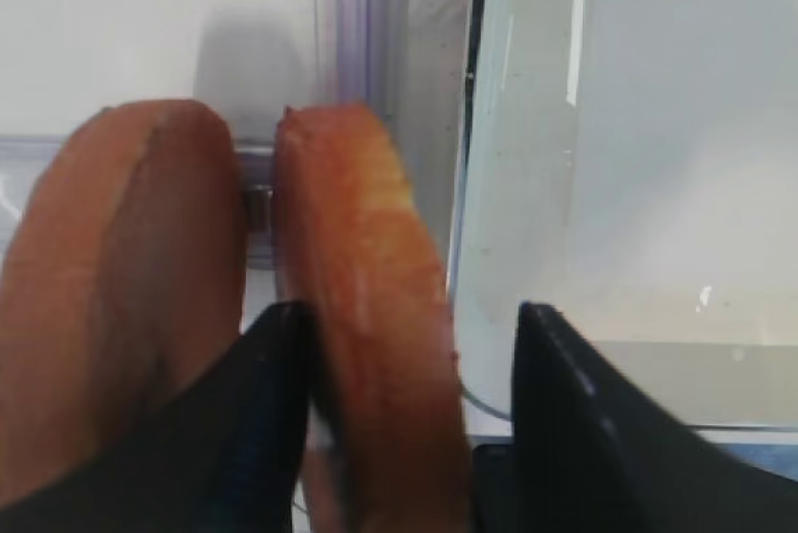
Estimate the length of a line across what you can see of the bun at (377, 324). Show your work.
Real size ~ 2.0 cm
Edges: (319, 337), (449, 309)
Size in pixels = sqrt((449 - 319)**2 + (337 - 309)**2) = 133 px
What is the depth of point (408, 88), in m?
0.170
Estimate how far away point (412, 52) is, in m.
0.166
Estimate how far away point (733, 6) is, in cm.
16.1
